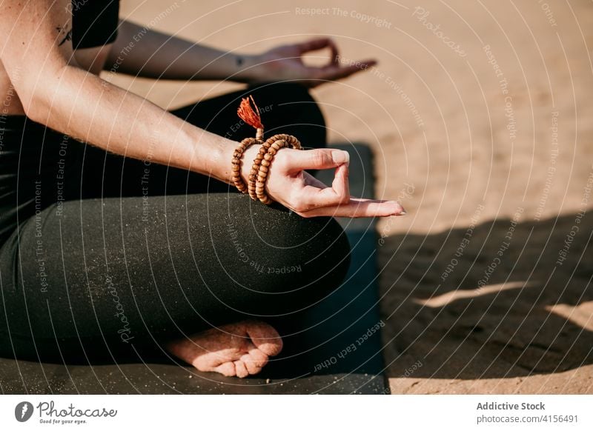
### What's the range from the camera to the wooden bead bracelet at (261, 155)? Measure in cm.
roughly 99 centimetres

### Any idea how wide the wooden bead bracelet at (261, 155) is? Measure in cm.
roughly 7 centimetres

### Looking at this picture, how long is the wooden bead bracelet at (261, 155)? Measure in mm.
roughly 110 millimetres

